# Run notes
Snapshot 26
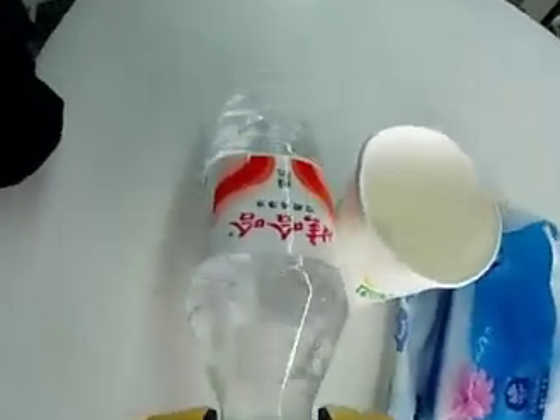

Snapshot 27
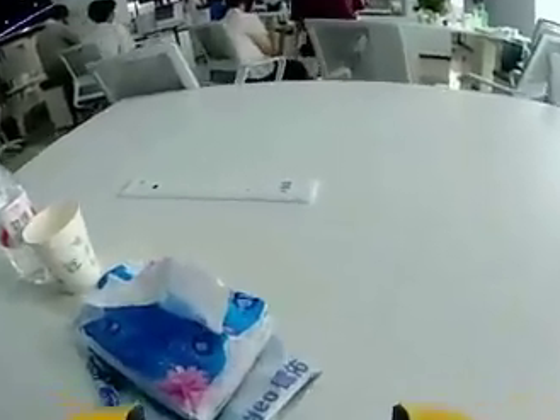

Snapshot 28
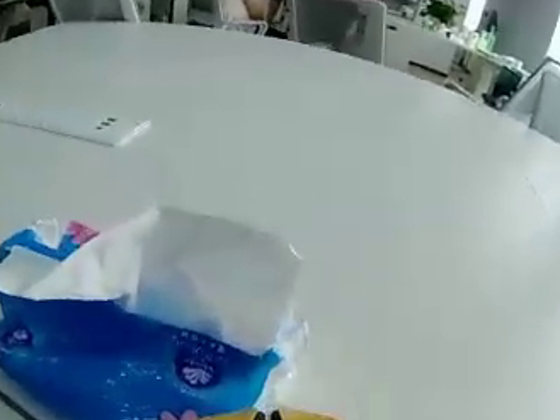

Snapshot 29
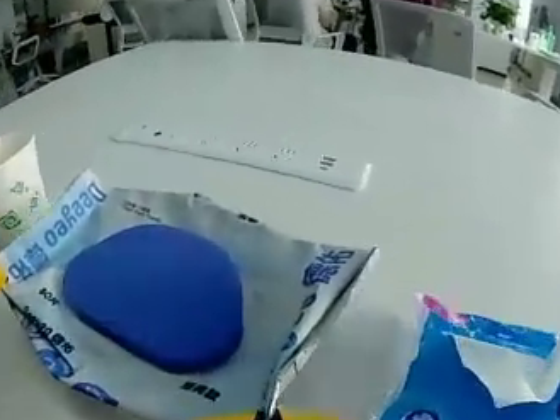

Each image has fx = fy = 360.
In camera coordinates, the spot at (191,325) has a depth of 0.182 m.
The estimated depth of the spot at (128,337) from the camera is 0.173 m.
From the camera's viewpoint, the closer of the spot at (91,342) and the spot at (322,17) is the spot at (91,342).
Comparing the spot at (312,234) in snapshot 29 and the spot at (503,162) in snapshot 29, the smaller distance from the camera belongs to the spot at (312,234) in snapshot 29.
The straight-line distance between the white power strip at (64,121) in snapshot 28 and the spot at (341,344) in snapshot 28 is 0.363 m.
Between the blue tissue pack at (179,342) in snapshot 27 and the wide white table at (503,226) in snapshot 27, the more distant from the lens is the wide white table.
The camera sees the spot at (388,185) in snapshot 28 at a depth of 0.336 m.
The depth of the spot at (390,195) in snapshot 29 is 0.322 m.
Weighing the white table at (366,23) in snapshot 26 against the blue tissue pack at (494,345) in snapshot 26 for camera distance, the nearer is the blue tissue pack.
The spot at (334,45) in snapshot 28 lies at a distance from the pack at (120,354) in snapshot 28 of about 1.379 m.
